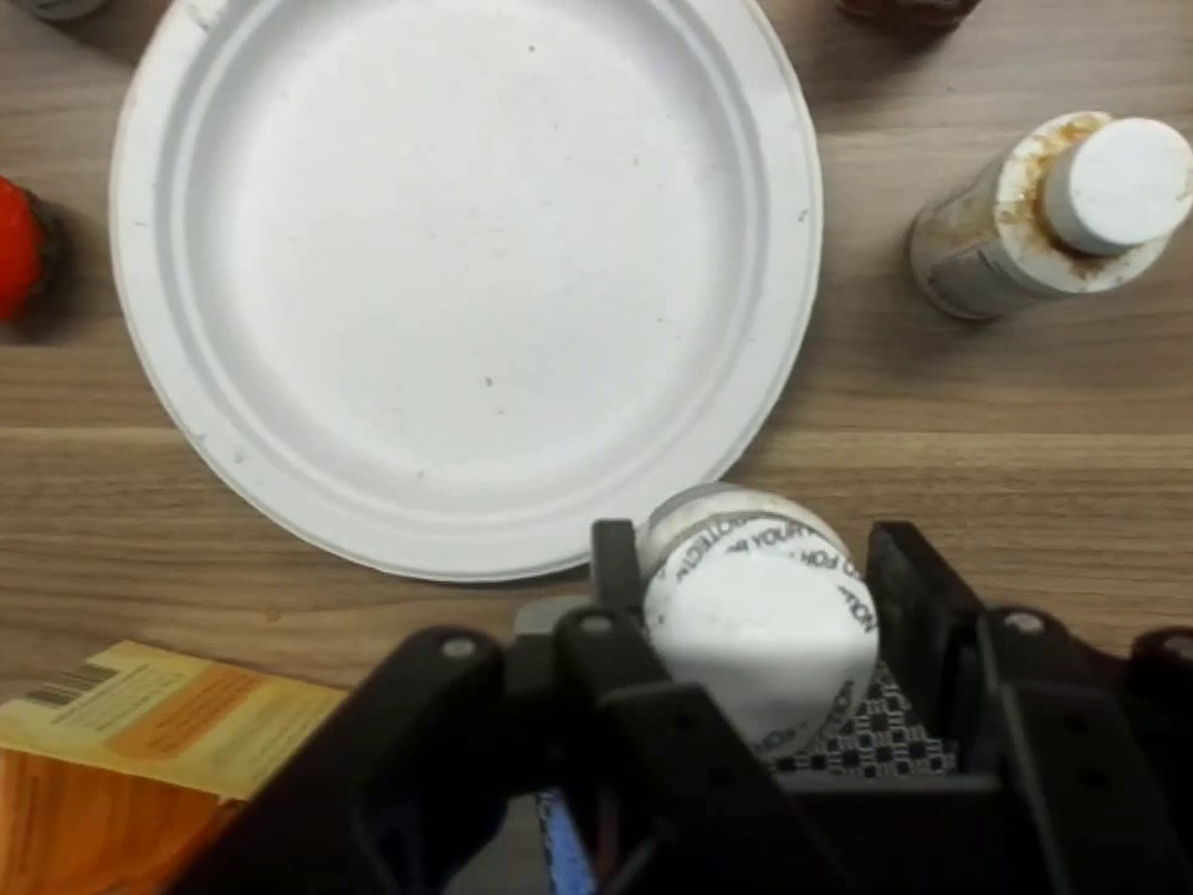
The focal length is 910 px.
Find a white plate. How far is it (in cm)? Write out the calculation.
Position in the image: (467, 221)
Edges: (121, 290), (814, 290)
Span in the image = 814 - 121 = 693 px
True span ≈ 21.2 cm
Distance from the camera = focal length · true span / span in the image = 910 · 21.2 / 693 = 27.8 cm
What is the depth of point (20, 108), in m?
0.301
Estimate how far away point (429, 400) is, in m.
0.298
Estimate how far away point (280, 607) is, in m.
0.309
